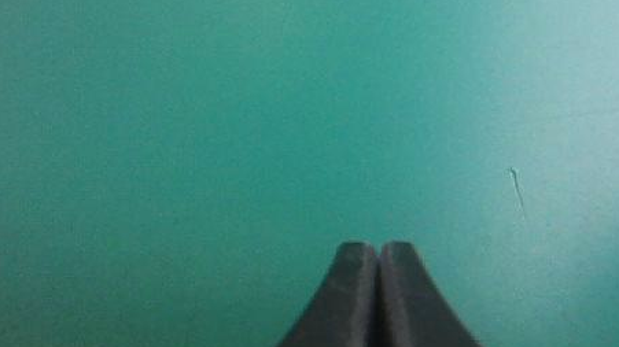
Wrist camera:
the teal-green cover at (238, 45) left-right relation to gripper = left
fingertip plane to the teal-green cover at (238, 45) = 22.4 cm
